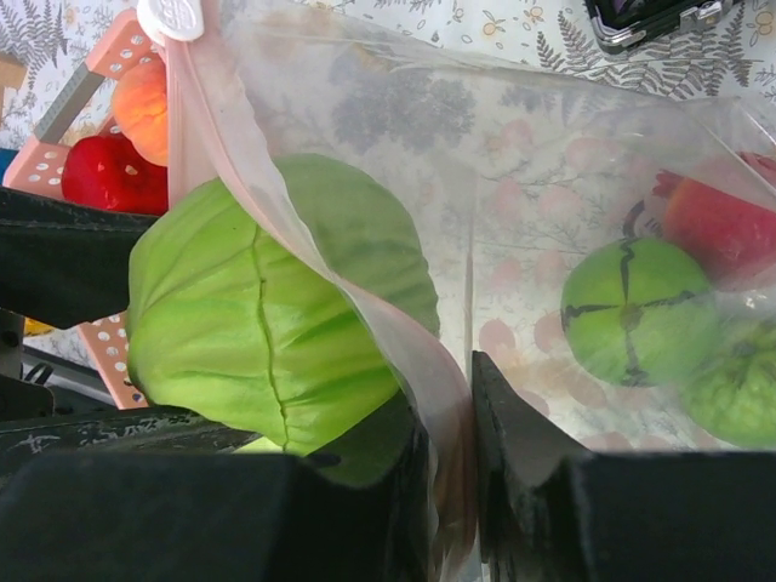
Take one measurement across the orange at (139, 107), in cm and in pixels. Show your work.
Real span ≈ 6.6 cm
Opposite edges: (139, 63), (139, 154)
Span in the image = 154 − 63 = 91 px
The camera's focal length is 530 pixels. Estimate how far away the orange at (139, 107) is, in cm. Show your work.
Distance from the camera = focal length × real span ÷ span in the image = 530 × 6.6 ÷ 91 = 38.4 cm
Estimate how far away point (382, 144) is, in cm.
35.3
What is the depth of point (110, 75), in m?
0.40
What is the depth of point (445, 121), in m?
0.35
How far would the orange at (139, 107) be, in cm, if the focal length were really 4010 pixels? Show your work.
Distance from the camera = focal length × real span ÷ span in the image = 4010 × 6.6 ÷ 91 = 290.8 cm
